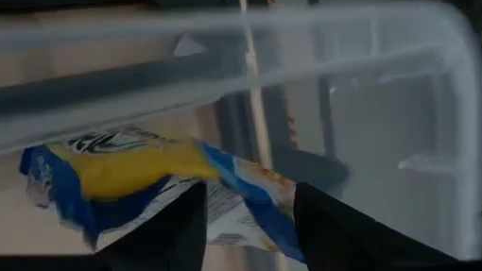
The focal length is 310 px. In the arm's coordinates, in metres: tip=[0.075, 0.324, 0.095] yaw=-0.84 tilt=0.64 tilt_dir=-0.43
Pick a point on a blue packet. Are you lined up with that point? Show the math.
Blue packet: at (149, 175)
Where the gripper would land if lowered vertically: (254, 198)
Error right in the picture ≈ -0.033 m
Error up in the picture ≈ 0.010 m
Picture right, in the arm's axes = (cos(yaw), sin(yaw)) = (cos(-0.84), sin(-0.84)) = (0.667, -0.745)
Picture up, in the arm's axes = (-sin(yaw), cos(yaw)) = (0.745, 0.667)
Move = error right × picture right + error up × picture up = -0.033 × (0.667, -0.745) + 0.010 × (0.745, 0.667) = (-0.015, 0.031) m
Target = tip + move = (0.075, 0.324) + (-0.015, 0.031) = (0.060, 0.355) m
Length of the move = √((-0.015)² + 0.031²) = 0.034 m
Lined up (within 0.02 m)? 0.034 ≥ 0.02, so no
